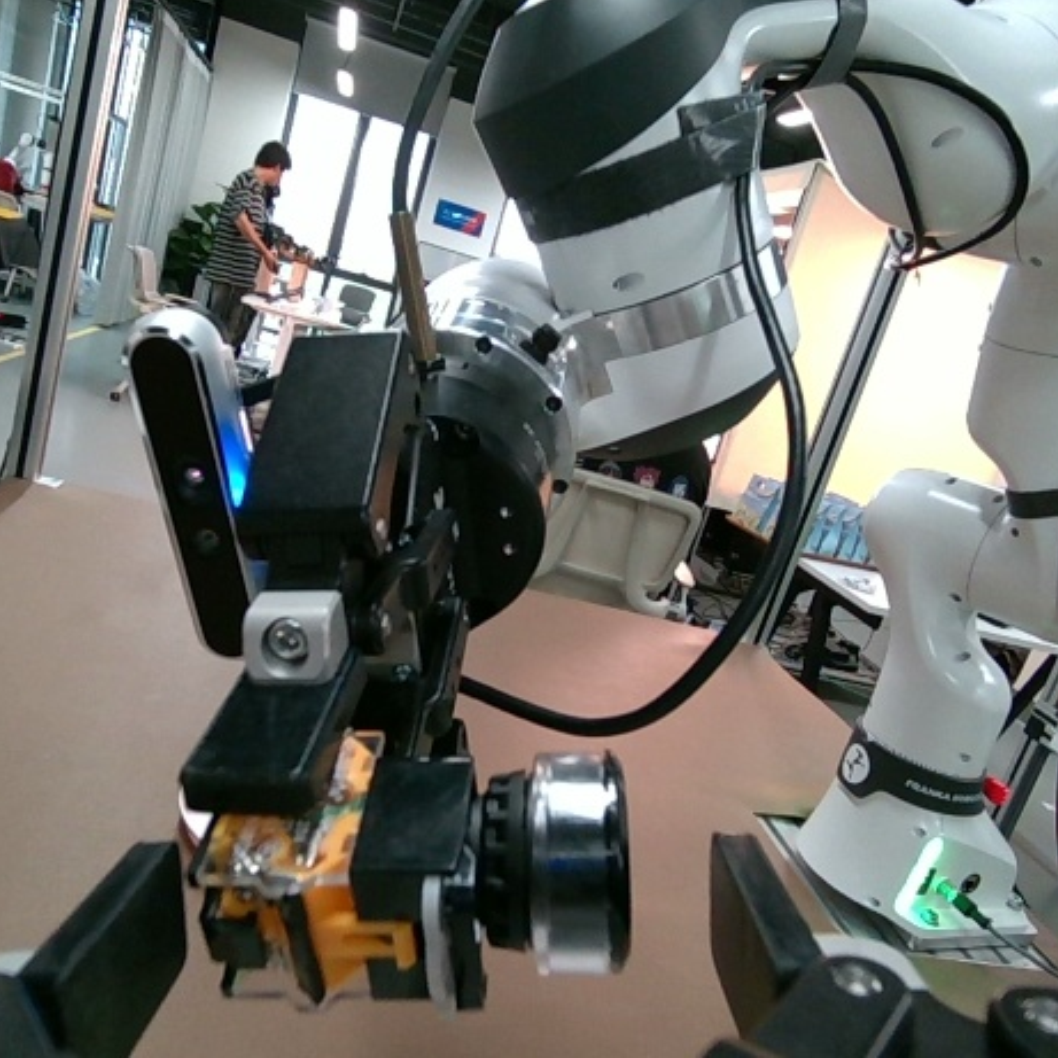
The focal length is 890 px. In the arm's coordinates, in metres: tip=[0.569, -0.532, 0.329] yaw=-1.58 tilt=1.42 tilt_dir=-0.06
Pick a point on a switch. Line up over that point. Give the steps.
Switch: at (320, 903)
Where the gripper would land: (451, 853)
Offset right in the image: about -0.022 m
Offset up in the image: about -0.007 m
Image right, in the arm's axes = (cos(yaw), sin(yaw)) = (cos(-1.58), sin(-1.58)) = (-0.009, -1.000)
Image up, in the arm's axes = (-sin(yaw), cos(yaw)) = (1.000, -0.009)
Move = offset right * image right + offset up * image up = -0.022 * (-0.009, -1.000) + (-0.007) * (1.000, -0.009) = (-0.007, 0.022) m
New position = tip + move = (0.569, -0.532) + (-0.007, 0.022) = (0.562, -0.510) m
Distance to move = sqrt((-0.007)^2 + 0.022^2) = 0.023 m
Lined up before moving (within 0.02 m)? 0.023 >= 0.02, so no
